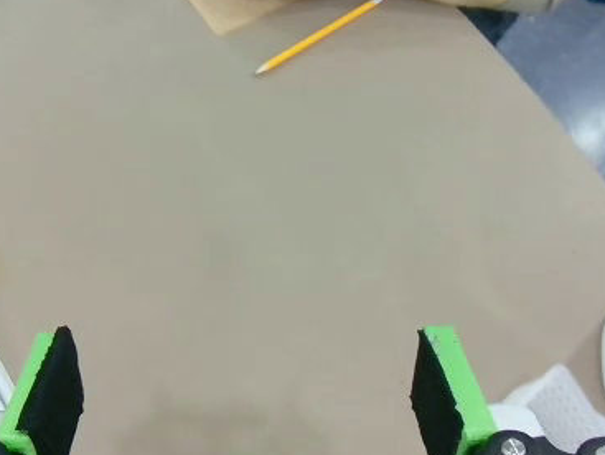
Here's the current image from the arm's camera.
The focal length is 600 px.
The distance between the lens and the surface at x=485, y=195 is 22.6in.
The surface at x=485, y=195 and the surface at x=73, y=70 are 16.9in apart.
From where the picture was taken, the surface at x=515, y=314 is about 21.2in away.
